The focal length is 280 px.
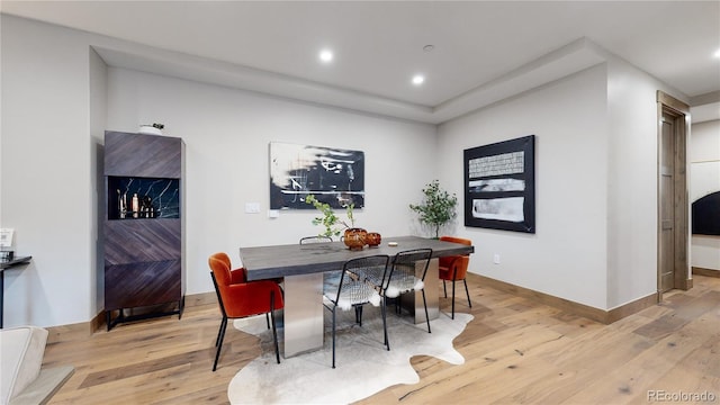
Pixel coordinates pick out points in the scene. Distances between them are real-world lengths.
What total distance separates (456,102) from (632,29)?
193cm

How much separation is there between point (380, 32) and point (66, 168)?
10.2 ft

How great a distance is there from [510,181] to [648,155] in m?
1.48

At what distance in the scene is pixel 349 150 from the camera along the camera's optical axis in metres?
4.36

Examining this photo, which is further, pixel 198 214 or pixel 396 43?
pixel 198 214

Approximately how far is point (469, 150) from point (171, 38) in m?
4.02

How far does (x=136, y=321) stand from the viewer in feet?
9.65

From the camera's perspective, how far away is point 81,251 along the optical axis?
2604 mm

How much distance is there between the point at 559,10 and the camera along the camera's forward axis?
2.31 meters

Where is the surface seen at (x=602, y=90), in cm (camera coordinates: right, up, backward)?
(252, 116, -295)

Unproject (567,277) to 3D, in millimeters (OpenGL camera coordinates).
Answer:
(2371, -855, -3244)

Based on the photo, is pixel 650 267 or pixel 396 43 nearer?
pixel 396 43

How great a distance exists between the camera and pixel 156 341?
8.38 feet

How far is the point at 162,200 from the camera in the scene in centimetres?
326

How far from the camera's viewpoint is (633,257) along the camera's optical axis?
3191 millimetres

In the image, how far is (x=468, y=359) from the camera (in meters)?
2.26

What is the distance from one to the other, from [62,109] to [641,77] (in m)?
6.01

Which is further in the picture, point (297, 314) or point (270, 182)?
point (270, 182)

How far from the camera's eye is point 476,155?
171 inches

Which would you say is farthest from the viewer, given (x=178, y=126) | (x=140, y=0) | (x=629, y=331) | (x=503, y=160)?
(x=503, y=160)

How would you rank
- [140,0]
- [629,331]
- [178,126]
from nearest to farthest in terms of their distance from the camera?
[140,0], [629,331], [178,126]

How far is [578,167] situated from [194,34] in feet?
13.7

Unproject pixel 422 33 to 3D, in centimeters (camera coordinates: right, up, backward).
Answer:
(58, 156, -262)
